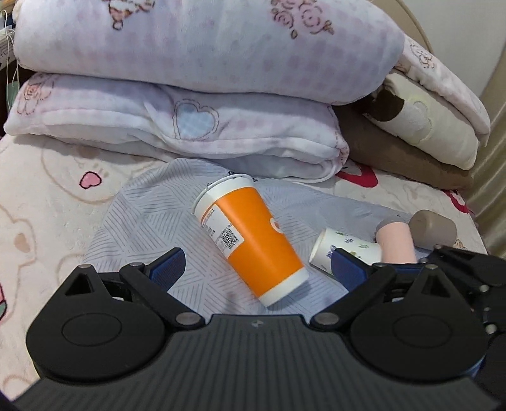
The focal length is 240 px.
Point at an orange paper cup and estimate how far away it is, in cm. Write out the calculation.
Pixel: (231, 210)
Endpoints: (213, 183), (291, 291)
Apparent size = √((291 − 213)² + (291 − 183)²) = 133 px
Actual size ≈ 13.6 cm
Depth = focal length × actual size ÷ apparent size = 240 × 13.6 ÷ 133 = 24.5 cm
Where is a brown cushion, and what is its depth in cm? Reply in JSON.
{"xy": [373, 147], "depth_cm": 50.1}
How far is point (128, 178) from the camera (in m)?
0.323
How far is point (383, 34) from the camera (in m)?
0.247
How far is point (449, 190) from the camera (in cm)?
63.5
